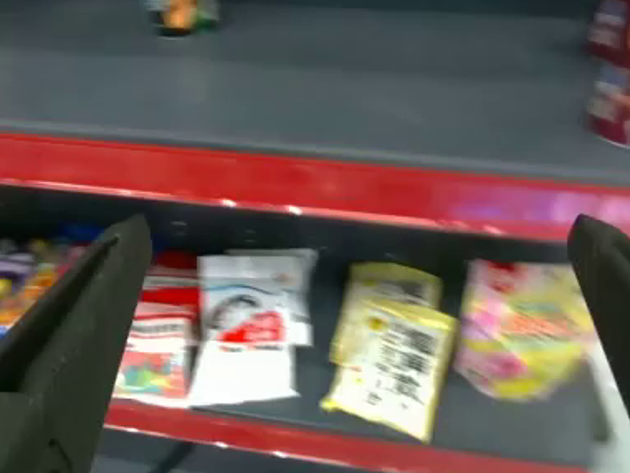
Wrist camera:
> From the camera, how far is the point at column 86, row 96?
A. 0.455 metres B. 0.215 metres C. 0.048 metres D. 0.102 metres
A
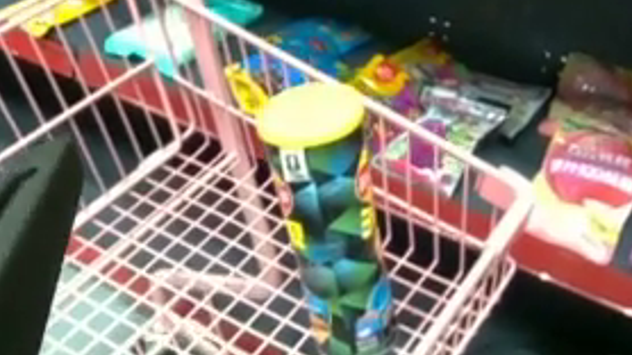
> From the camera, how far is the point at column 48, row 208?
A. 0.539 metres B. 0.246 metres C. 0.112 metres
C
